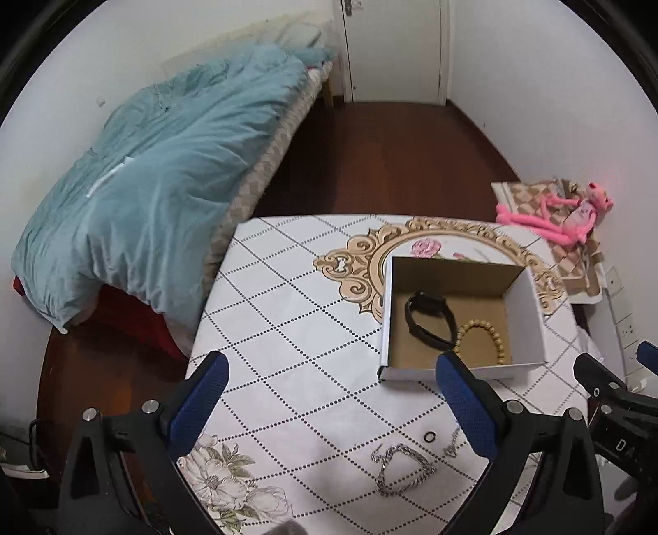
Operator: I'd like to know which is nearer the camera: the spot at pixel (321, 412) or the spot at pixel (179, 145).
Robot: spot at pixel (321, 412)
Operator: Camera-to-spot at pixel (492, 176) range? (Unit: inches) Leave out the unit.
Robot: 44.3
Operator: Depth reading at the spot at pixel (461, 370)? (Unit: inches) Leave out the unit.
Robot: 3.5
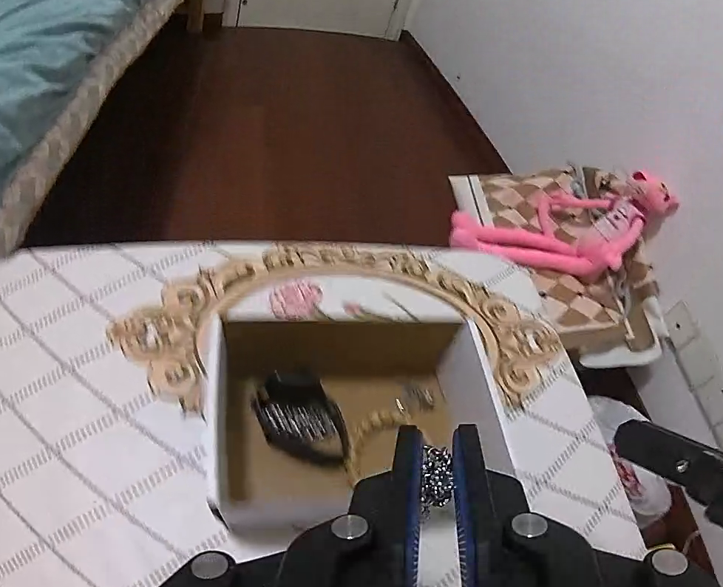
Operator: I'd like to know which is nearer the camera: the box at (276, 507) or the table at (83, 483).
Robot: box
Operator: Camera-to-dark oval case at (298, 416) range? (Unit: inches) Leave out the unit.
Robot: 12.0
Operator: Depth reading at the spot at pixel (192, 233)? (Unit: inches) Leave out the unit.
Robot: 40.0
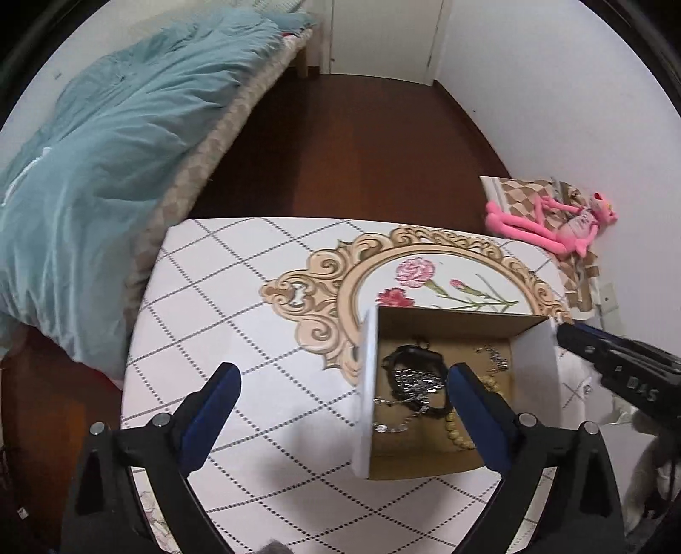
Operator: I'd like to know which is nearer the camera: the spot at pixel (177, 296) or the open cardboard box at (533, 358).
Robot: open cardboard box at (533, 358)
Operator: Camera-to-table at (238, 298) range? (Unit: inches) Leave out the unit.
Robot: 9.9
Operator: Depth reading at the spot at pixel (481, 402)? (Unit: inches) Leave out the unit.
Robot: 3.1
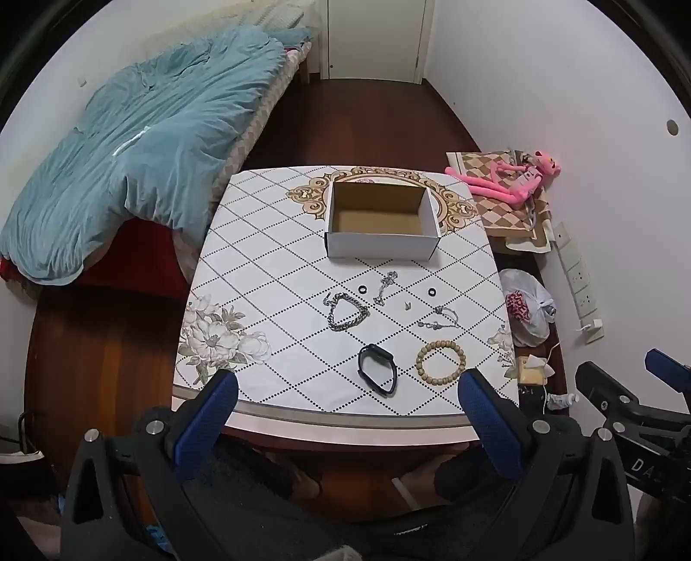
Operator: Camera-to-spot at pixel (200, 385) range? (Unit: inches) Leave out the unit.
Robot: 13.7
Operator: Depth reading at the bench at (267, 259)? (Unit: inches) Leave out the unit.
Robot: 17.6
